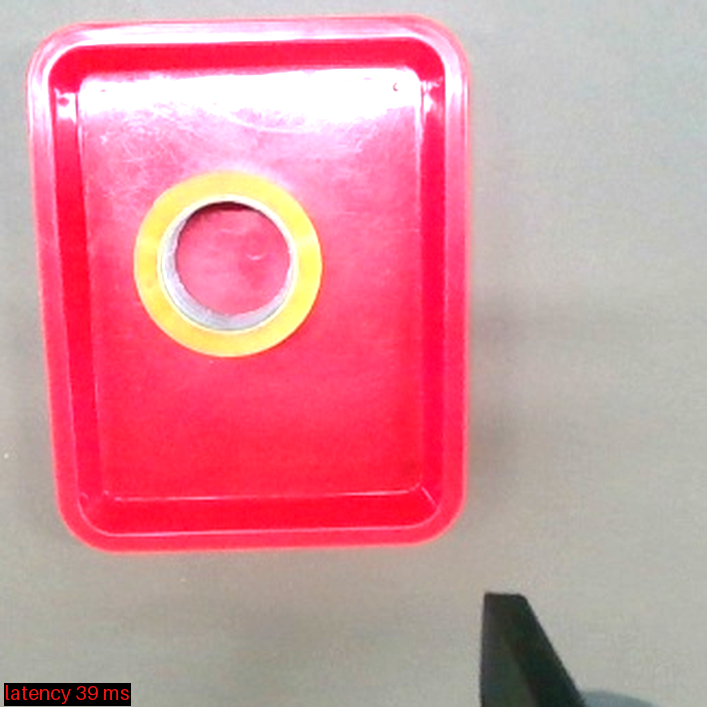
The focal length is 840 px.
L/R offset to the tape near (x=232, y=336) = left 26 millimetres
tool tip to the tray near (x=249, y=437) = 405 millimetres
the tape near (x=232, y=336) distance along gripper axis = 344 millimetres
